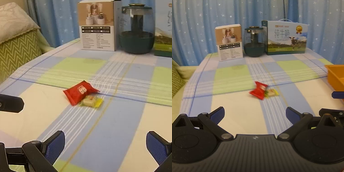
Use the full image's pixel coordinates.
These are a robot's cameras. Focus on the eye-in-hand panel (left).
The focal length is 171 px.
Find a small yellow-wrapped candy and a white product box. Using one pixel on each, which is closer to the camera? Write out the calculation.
Small yellow-wrapped candy: pixel (92, 101), depth ≈ 32.8 cm
White product box: pixel (97, 26), depth ≈ 56.3 cm
Compare the depths: 32.8 < 56.3
Closer: small yellow-wrapped candy
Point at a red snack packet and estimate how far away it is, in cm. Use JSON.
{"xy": [81, 92], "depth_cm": 34.5}
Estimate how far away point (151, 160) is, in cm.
21.8
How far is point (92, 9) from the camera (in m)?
0.537
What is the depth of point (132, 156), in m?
0.226
